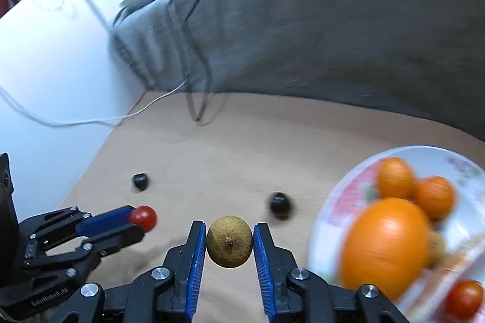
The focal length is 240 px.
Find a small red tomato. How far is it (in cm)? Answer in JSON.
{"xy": [143, 215], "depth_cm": 17.7}
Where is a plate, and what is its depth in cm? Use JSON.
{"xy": [358, 189], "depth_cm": 16.9}
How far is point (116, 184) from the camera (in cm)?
35.4
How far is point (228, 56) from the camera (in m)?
0.302
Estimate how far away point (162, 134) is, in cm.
38.0
